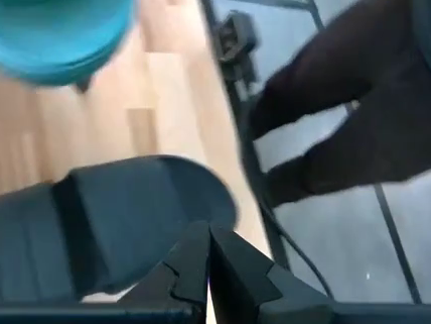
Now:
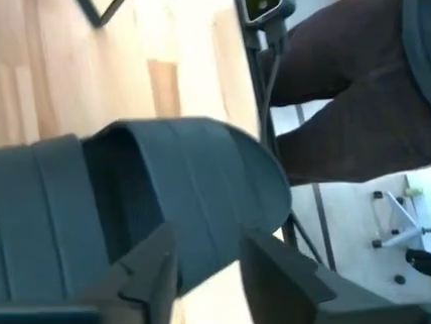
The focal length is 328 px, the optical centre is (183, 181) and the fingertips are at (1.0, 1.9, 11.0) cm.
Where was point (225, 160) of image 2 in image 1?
[158, 187]
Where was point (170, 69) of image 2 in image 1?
[147, 113]
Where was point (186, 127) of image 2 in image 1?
[125, 167]
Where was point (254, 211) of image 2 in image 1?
[187, 222]
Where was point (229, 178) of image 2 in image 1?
[164, 200]
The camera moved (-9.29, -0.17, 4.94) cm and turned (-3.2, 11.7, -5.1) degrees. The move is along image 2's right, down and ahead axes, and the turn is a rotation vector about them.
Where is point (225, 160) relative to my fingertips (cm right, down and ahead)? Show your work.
In image 1: (158, 187)
Lens distortion: small
Corrected for the turn = (158, 187) rotated by (3.2, -11.7, 5.1) degrees = (89, 163)
Shift in x = 89 - 225 = -136 px
Pixels from centre = 89 - 183 = -94 px
Depth = (focal length * move right - pixels from centre * move ahead) / shift = (328 * (-9.29) - (-94) * 4.94) / (-136) = (-3047.12 - (-464.36)) / (-136) = -2582.76 / (-136) = 19.0 cm
Right of the camera = (x - centre x) * depth / focal length = (225 - 183) * 19.0 / 328 = 2.4 cm
Down from the camera = (y - centre y) * depth / focal length = (160 - 181) * 19.0 / 328 = -1.2 cm
Offset = (right, down, depth) - fingertips = (2.4, -1.2, 19.0) - (1.0, 1.9, 11.0) = (1.4, -3.1, 8.0) cm
Between the fingers? no
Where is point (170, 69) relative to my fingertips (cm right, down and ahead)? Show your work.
In image 1: (147, 113)
Lens distortion: small
Corrected for the turn = (147, 113) rotated by (3.2, -11.7, 5.1) degrees = (83, 84)
Shift in x = 83 - 170 = -87 px
Pixels from centre = 83 - 183 = -100 px
Depth = (focal length * move right - pixels from centre * move ahead) / shift = (328 * (-9.29) - (-100) * 4.94) / (-87) = (-3047.12 - (-494)) / (-87) = -2553.12 / (-87) = 29.3 cm
Right of the camera = (x - centre x) * depth / focal length = (170 - 183) * 29.3 / 328 = -1.2 cm
Down from the camera = (y - centre y) * depth / focal length = (69 - 181) * 29.3 / 328 = -10.0 cm
Offset = (right, down, depth) - fingertips = (-1.2, -10.0, 29.3) - (1.0, 1.9, 11.0) = (-2.2, -11.9, 18.3) cm
Between the fingers? no
